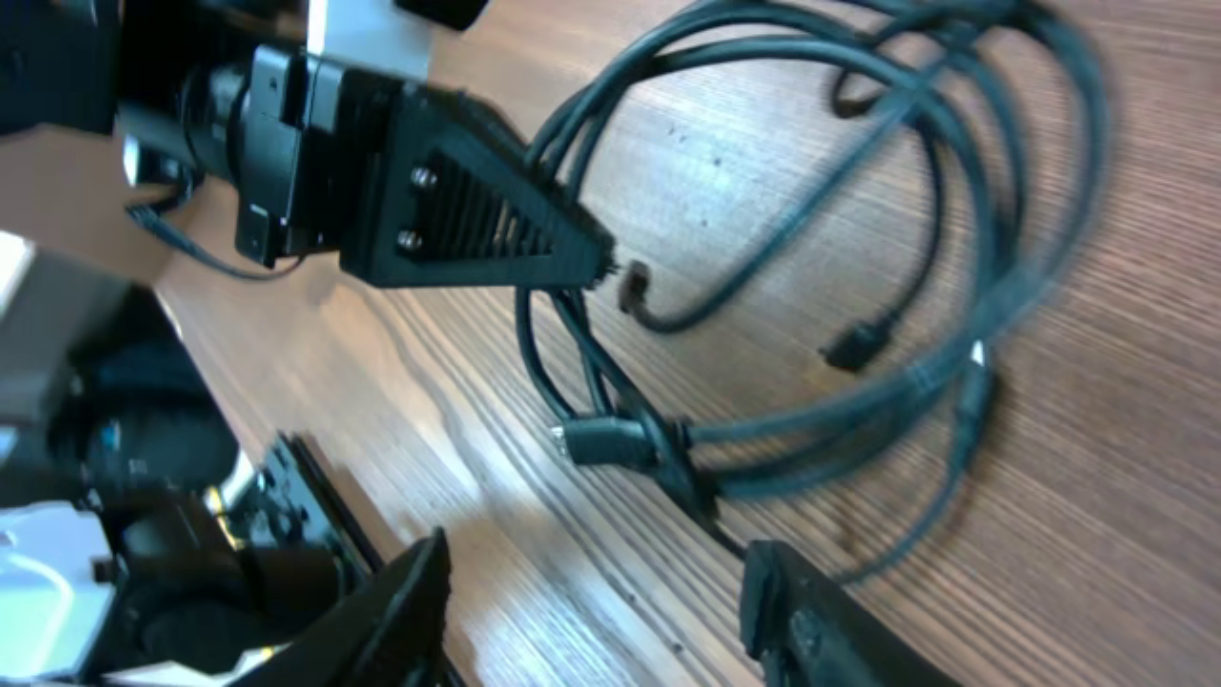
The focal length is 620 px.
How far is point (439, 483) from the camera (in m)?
0.411
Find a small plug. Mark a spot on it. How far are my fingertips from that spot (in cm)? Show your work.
Where the fingertips would meet: pixel (603, 568), depth ~ 9.5 cm
Small plug: pixel (863, 342), depth ~ 29.3 cm
Forward = object depth - fingertip depth = 29.3 - 9.5 = 19.8 cm
Right of the fingertips ~ 12.3 cm
Down from the fingertips ~ -3.4 cm
Straight-line distance = sqrt(forward**2 + right**2 + down**2) = sqrt(19.8**2 + 12.3**2 + (-3.4)**2) = 23.6 cm
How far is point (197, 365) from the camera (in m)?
0.628
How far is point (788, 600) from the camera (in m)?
0.079
